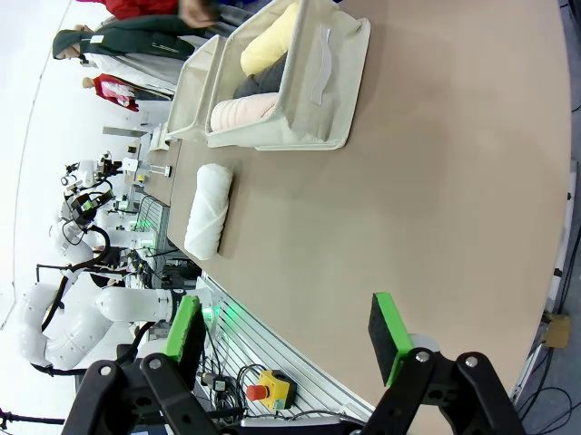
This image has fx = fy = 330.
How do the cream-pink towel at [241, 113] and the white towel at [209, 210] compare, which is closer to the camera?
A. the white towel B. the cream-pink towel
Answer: B
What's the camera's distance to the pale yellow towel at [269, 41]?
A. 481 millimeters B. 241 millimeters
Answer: A
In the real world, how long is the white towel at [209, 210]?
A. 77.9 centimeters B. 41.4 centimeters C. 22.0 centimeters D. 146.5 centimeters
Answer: C
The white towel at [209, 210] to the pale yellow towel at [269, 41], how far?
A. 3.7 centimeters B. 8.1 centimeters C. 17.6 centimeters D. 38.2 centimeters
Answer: D
